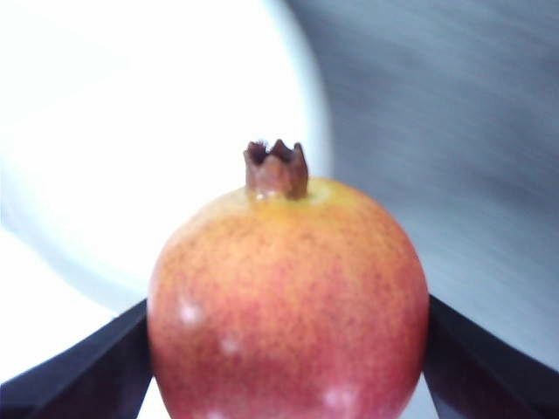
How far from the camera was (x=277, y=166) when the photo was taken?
90mm

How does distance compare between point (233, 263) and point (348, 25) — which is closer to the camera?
point (233, 263)

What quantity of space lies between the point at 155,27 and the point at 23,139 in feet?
0.347

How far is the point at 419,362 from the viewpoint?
0.267 ft

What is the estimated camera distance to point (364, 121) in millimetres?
184

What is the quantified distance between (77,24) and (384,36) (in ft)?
0.522

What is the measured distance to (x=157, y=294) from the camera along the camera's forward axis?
0.288 ft

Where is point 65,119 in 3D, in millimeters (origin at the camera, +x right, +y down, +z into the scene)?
(-126, -51, 226)

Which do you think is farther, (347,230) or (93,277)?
(93,277)

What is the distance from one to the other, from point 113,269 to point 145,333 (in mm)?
161

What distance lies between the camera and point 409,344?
0.282 feet

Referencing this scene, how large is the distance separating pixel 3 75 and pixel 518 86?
0.262 m

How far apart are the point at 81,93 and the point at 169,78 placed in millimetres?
57

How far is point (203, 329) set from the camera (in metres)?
0.078

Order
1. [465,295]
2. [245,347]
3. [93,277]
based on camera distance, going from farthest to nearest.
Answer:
[93,277], [465,295], [245,347]

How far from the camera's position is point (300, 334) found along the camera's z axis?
7.4 centimetres

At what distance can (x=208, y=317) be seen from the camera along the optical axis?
0.078 metres

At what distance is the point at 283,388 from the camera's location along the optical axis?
7.4 centimetres

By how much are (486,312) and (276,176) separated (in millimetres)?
149

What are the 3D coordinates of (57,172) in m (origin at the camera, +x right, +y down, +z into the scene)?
(-0.137, -0.021, 0.236)

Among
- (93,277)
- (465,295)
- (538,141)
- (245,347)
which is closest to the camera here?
(245,347)

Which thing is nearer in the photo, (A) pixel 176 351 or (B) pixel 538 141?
(A) pixel 176 351

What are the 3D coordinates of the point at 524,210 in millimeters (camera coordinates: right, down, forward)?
(103, 1, 173)
